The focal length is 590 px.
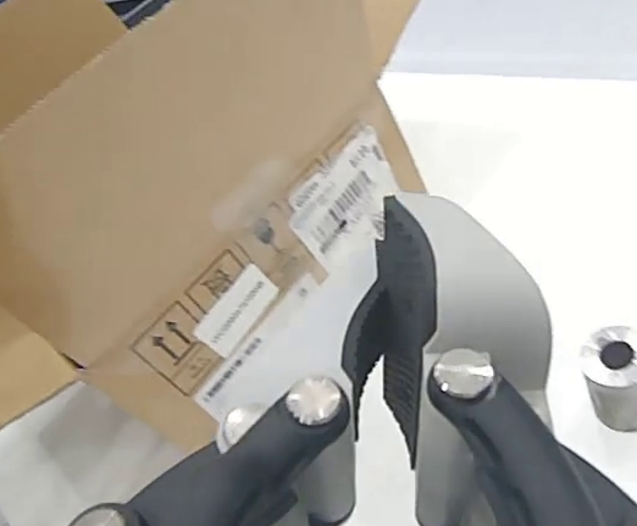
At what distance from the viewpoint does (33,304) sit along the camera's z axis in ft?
0.852

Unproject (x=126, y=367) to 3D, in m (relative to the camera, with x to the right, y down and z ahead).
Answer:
(-0.095, 0.054, 0.310)

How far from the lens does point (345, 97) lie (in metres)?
0.342

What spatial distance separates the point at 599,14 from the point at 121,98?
1911mm

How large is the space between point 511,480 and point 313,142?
278 millimetres

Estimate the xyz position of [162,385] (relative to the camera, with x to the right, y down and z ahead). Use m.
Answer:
(-0.081, 0.067, 0.326)

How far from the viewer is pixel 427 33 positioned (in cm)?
217.0

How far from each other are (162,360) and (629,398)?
0.786 ft

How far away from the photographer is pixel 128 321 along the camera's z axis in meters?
0.299

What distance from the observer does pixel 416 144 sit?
57.3 cm

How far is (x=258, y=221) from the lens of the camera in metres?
0.329

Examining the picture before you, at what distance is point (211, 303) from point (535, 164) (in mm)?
299

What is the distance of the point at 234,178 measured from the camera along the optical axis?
306 millimetres

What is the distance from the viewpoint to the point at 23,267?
0.249 meters

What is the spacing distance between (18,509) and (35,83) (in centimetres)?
35.4

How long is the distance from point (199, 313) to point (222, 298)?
1.4 centimetres

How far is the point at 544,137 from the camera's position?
497mm

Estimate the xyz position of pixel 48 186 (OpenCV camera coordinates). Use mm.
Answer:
(-104, -27, 240)
